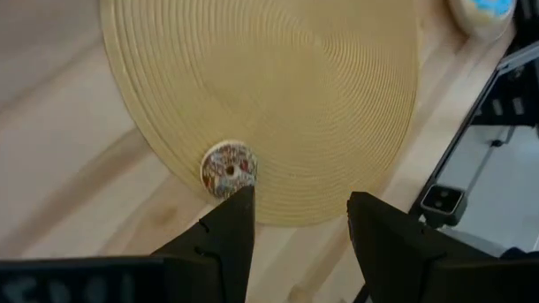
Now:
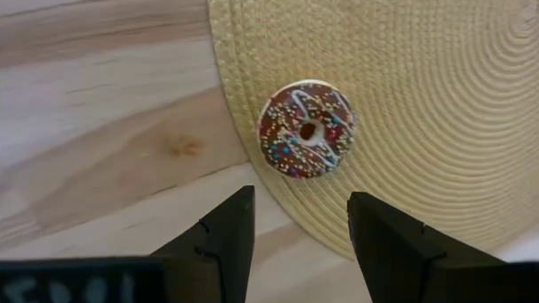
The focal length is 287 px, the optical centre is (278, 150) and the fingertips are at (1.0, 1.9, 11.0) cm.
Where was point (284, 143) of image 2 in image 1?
[220, 184]
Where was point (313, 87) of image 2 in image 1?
[220, 149]
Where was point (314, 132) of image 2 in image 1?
[234, 170]
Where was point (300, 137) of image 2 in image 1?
[228, 176]
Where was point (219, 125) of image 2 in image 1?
[180, 193]
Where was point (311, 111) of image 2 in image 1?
[225, 162]
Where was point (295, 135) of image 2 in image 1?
[224, 177]
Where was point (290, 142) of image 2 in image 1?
[223, 182]
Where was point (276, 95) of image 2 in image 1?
[203, 163]
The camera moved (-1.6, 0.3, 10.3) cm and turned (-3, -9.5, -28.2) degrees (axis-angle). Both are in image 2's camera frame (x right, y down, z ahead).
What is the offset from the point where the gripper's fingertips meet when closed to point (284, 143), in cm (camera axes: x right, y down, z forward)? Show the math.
Match in image 1: (220, 184)
Lens distortion: small
Corrected for the turn = (220, 184) rotated by (3, 9.5, 28.2) degrees = (261, 150)
Parallax in x = 261 − 284 = -23 px
Pixels from centre = 261 − 278 = -17 px
Depth = (focal length × move right − pixels from centre × move ahead) ÷ parallax = (287 × (-1.6) − (-17) × 10.3) ÷ (-23) = (-459.2 − (-175.1)) ÷ (-23) = -284.1 ÷ (-23) = 12.4 cm
Right of the camera = (x − centre x) × depth ÷ focal length = (284 − 278) × 12.4 ÷ 287 = 0.3 cm
Down from the camera = (y − centre y) × depth ÷ focal length = (143 − 150) × 12.4 ÷ 287 = -0.3 cm
From the fingertips = (right, down, depth) − fingertips = (0.3, -0.3, 12.4) − (1.0, 1.9, 11.0) = (-0.7, -2.2, 1.4) cm
Would the fingertips close on that exact spot? no
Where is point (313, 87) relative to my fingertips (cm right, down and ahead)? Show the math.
Match in image 1: (220, 149)
Lens distortion: small
Corrected for the turn = (220, 149) rotated by (3, 9.5, 28.2) degrees = (277, 119)
Parallax in x = 277 − 313 = -36 px
Pixels from centre = 277 − 278 = -1 px
Depth = (focal length × move right − pixels from centre × move ahead) ÷ parallax = (287 × (-1.6) − (-1) × 10.3) ÷ (-36) = (-459.2 − (-10.3)) ÷ (-36) = -448.9 ÷ (-36) = 12.5 cm
Right of the camera = (x − centre x) × depth ÷ focal length = (313 − 278) × 12.5 ÷ 287 = 1.5 cm
Down from the camera = (y − centre y) × depth ÷ focal length = (87 − 150) × 12.5 ÷ 287 = -2.7 cm
From the fingertips = (right, down, depth) − fingertips = (1.5, -2.7, 12.5) − (1.0, 1.9, 11.0) = (0.5, -4.6, 1.5) cm
Would the fingertips close on that exact spot? no
